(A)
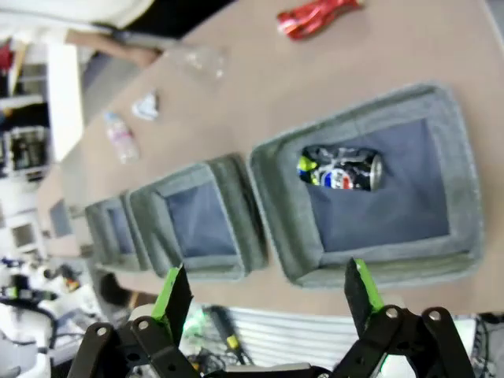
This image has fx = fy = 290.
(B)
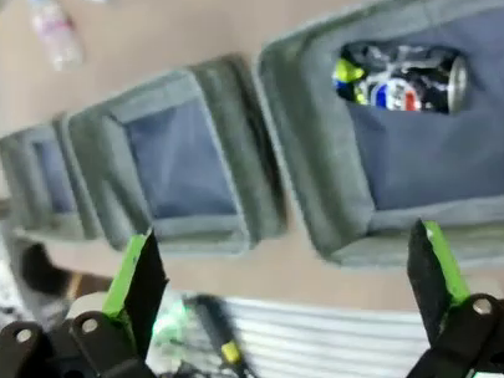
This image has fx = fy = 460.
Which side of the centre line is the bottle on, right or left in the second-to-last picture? Left.
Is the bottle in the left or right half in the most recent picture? Left.
